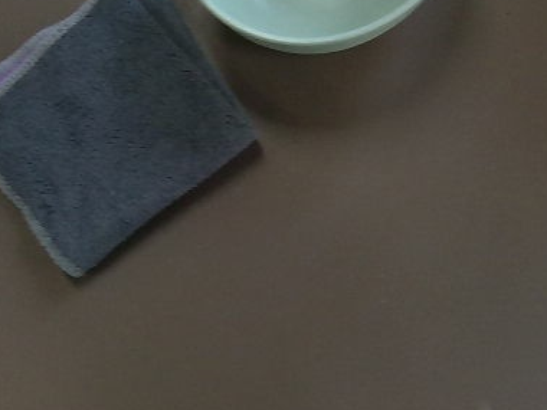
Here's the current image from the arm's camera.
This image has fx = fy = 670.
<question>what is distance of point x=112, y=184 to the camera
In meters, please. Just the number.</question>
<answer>0.344</answer>
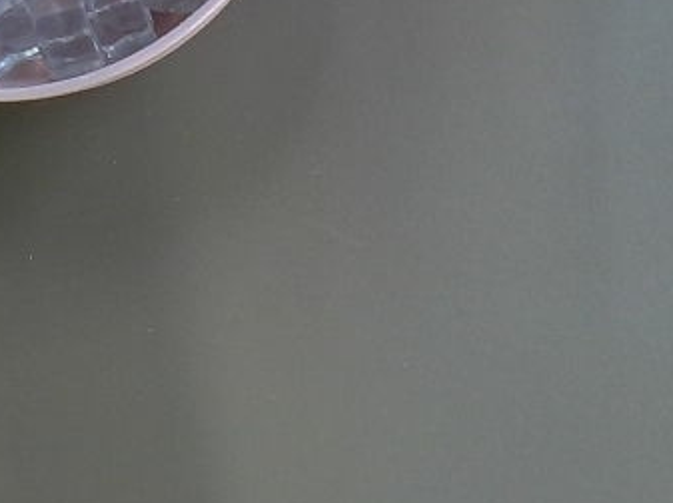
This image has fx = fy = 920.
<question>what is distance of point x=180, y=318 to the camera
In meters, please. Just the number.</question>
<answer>0.369</answer>
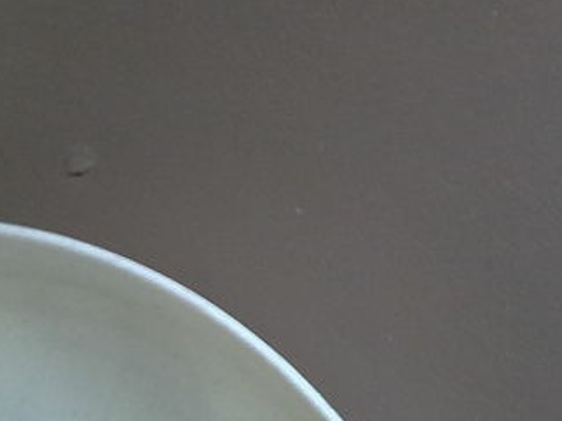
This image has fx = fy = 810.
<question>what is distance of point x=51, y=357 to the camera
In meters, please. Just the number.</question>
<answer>0.161</answer>
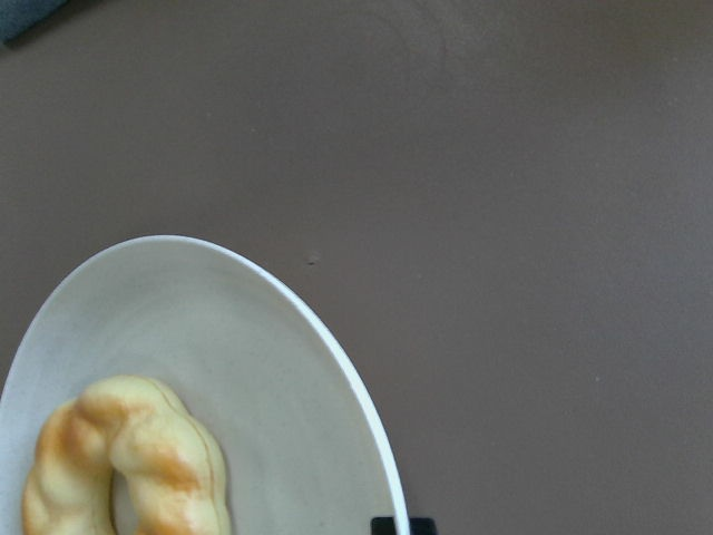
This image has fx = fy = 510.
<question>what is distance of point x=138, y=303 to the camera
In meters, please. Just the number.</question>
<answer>0.211</answer>
